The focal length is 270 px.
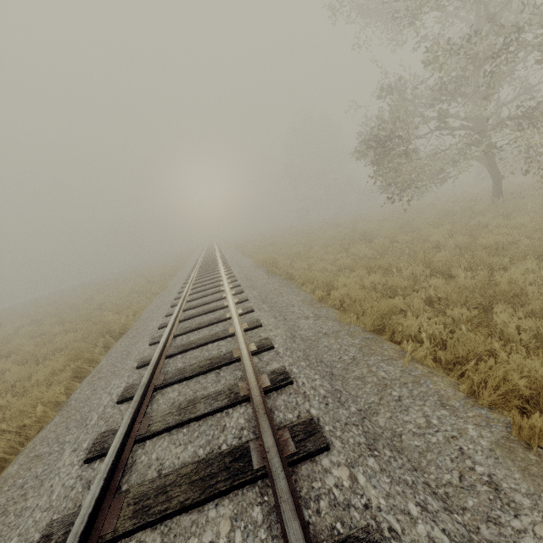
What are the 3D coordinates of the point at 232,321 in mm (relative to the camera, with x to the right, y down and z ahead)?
(-922, 1160, 6344)

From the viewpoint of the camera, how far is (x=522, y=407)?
2914 mm

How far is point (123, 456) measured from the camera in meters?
2.86

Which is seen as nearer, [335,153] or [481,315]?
[481,315]

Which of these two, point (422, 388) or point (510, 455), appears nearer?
point (510, 455)

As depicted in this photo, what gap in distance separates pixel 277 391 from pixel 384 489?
159 centimetres

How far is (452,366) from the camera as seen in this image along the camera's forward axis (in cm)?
362

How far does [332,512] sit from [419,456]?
915 mm

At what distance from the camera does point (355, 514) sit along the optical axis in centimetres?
185

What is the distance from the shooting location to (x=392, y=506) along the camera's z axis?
1.84 meters

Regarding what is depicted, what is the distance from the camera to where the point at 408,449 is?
236 cm

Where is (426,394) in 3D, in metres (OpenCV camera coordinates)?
(1.68, 1.33, 2.94)

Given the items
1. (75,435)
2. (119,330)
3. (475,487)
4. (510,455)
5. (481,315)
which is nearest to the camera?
(475,487)

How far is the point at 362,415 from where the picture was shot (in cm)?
280

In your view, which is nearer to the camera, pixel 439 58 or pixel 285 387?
pixel 285 387

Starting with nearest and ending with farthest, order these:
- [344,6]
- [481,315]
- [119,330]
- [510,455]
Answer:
1. [510,455]
2. [481,315]
3. [119,330]
4. [344,6]

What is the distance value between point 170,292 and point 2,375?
6308 millimetres

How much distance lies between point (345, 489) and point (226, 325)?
14.6 ft

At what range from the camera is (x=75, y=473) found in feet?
9.57

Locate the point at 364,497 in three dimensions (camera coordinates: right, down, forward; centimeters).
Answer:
(66, 162, 194)

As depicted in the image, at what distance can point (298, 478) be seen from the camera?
221cm

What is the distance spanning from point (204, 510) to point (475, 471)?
2121 mm

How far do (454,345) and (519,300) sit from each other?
1.92 m
